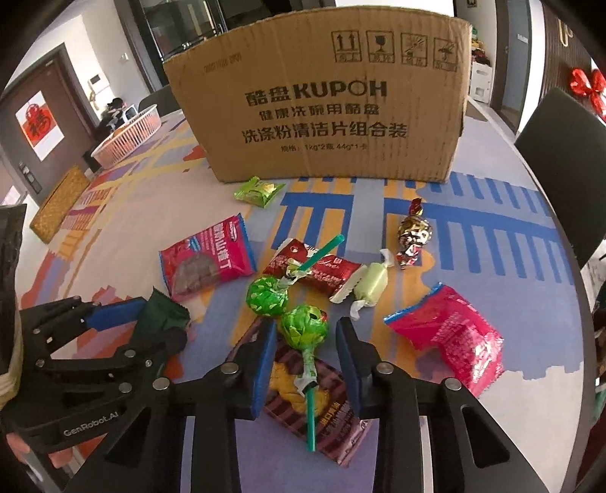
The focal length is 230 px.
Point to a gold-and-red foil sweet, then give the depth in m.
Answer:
(412,235), 0.136 m

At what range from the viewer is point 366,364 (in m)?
0.08

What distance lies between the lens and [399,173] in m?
0.18

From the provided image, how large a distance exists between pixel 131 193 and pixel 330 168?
33.2 cm

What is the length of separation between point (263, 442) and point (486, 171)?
0.31 m

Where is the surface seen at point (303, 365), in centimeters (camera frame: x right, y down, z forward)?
(-0.1, 5.3, 11.0)

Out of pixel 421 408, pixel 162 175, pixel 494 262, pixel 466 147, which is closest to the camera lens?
pixel 421 408

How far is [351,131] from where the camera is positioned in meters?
0.16

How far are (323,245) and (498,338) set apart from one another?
13.0 centimetres

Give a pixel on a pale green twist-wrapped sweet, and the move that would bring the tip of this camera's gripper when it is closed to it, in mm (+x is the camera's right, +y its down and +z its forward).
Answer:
(369, 288), offset (33, -21, -4)

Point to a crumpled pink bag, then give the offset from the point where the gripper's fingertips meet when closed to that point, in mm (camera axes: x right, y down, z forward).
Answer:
(450, 334), offset (67, -2, -38)

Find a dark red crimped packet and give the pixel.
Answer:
(314, 271)

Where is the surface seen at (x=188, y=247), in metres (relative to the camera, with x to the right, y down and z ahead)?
(-0.093, -0.010, 0.168)

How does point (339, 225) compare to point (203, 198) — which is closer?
point (339, 225)

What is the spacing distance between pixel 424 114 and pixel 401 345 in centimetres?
15.5

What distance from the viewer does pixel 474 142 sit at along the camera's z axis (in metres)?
0.21

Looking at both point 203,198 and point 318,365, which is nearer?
point 318,365

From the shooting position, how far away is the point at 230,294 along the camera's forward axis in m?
0.16

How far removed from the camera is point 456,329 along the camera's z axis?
0.09 metres

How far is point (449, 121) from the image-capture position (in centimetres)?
12.4

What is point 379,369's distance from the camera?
7.3 centimetres
